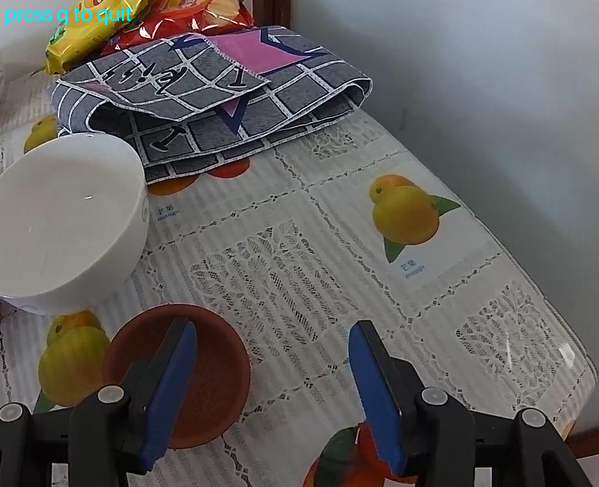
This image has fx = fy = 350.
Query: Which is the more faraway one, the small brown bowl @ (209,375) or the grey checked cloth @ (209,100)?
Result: The grey checked cloth
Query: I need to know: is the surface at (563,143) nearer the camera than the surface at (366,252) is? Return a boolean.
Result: False
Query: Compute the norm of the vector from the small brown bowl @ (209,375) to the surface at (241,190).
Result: About 14.1 cm
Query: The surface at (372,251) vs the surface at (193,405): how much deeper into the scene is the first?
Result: About 8.5 cm
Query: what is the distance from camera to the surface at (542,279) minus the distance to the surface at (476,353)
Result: About 16.0 cm
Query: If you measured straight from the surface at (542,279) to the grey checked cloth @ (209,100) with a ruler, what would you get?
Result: About 41.0 cm
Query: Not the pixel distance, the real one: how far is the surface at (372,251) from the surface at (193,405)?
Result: About 14.7 cm
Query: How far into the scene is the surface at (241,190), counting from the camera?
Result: About 25.3 cm
